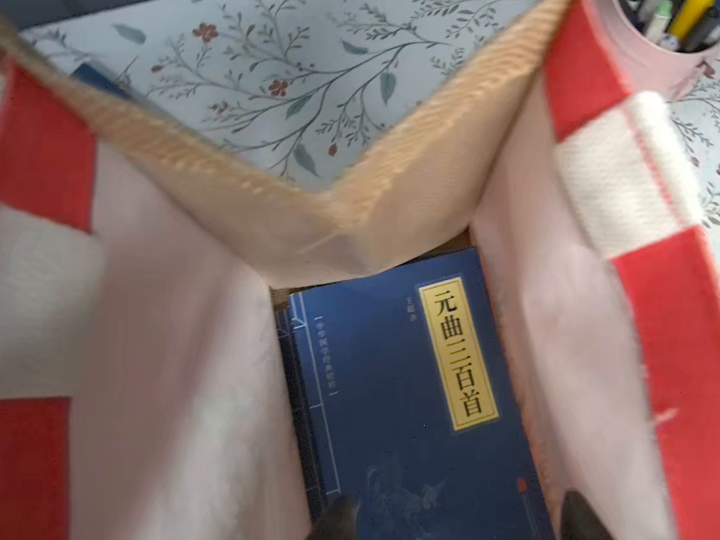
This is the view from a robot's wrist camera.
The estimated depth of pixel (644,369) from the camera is 11.5 cm.
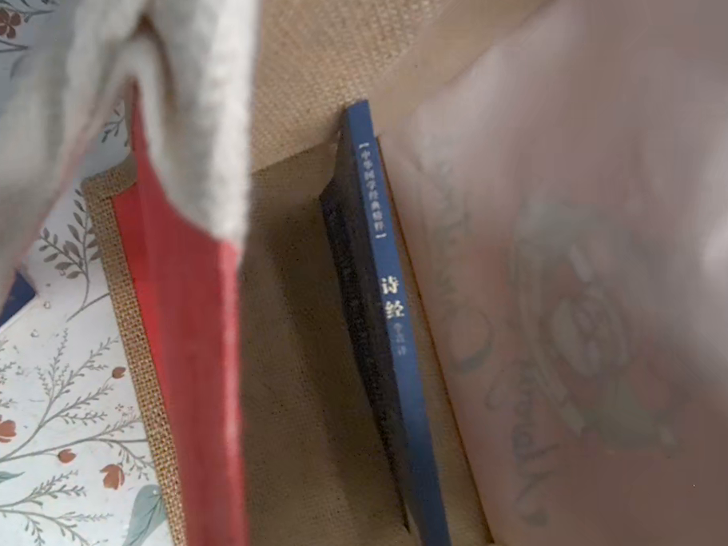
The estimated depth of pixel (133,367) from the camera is 24.3 cm.
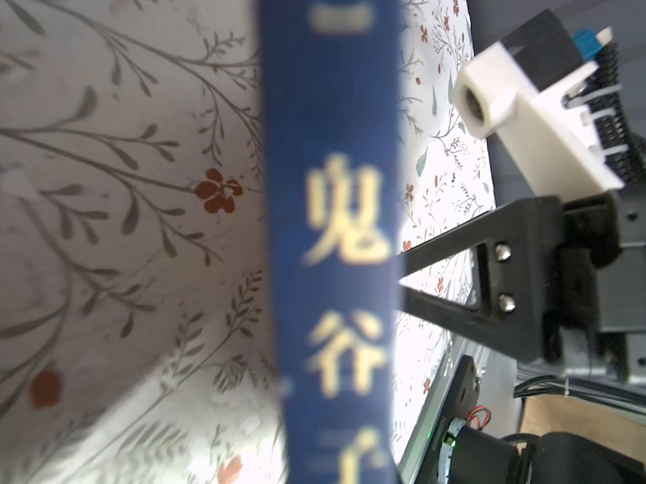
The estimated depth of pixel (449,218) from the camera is 30.0 cm.
